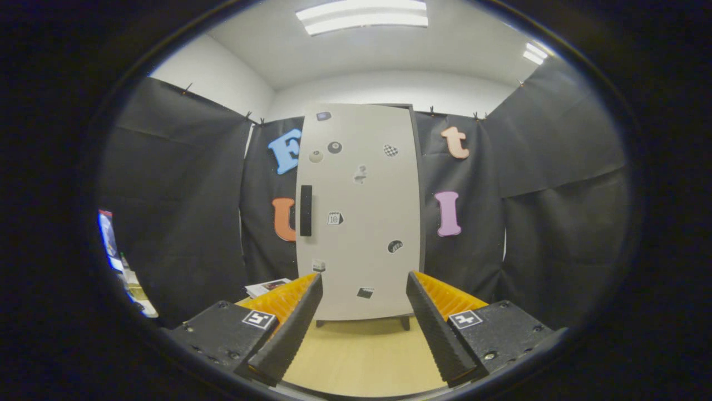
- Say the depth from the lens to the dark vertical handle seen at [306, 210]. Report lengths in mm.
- 451 millimetres
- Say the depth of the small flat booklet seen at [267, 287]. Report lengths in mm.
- 723 millimetres
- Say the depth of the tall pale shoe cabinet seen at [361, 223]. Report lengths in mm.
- 487 millimetres
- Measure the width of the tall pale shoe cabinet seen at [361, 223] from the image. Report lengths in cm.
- 34.5 centimetres
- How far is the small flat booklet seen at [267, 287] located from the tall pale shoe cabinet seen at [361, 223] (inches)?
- 25.6 inches
